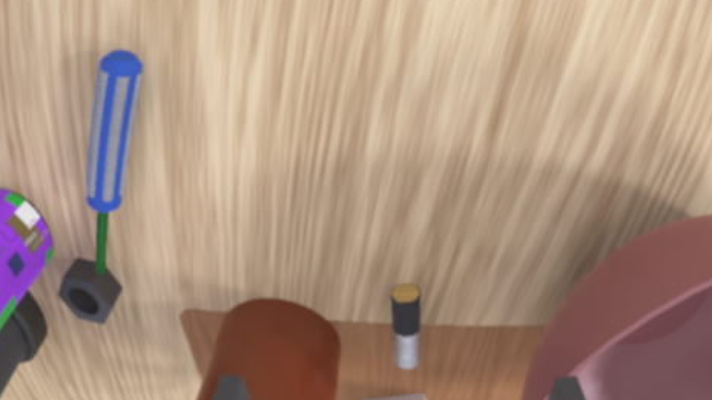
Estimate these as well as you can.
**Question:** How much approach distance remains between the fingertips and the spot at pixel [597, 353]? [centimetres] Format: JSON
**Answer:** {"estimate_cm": 1.9}

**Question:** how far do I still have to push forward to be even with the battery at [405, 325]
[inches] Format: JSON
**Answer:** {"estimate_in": 3.3}

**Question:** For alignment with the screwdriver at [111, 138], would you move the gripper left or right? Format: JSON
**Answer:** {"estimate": "left"}

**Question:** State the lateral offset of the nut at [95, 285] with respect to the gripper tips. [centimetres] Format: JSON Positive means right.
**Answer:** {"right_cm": -16.0}

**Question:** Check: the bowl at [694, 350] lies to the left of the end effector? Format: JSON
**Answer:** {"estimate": false}

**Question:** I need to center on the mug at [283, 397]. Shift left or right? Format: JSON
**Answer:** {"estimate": "left"}

